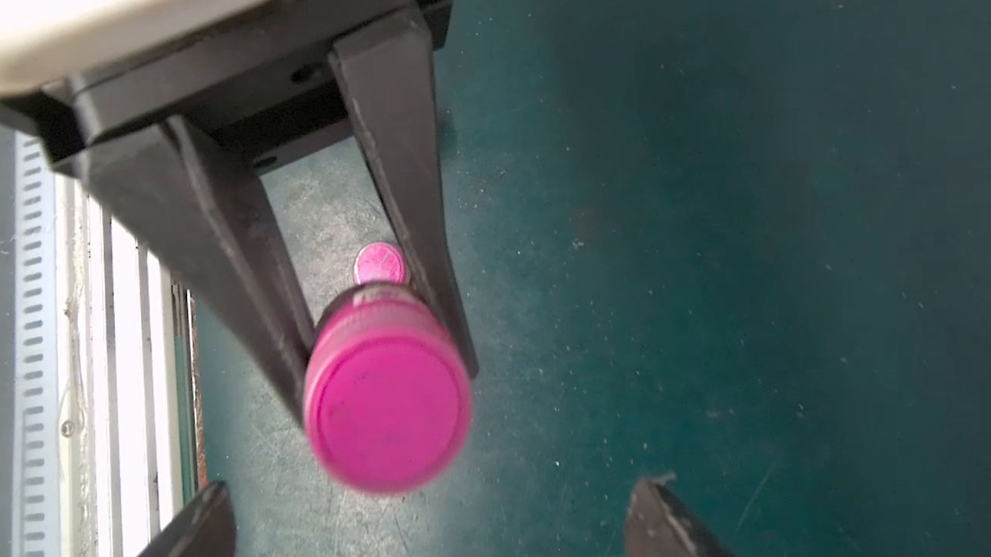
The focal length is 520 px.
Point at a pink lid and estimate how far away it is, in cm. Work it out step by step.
Location: (388, 405)
Edges: (306, 389), (469, 389)
Size in the image = 469 − 306 = 163 px
Real size ≈ 3.0 cm
Distance = focal length × real size / size in the image = 520 × 3.0 / 163 = 9.6 cm
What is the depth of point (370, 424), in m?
0.094
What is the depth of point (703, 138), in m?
0.285
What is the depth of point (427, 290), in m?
0.117
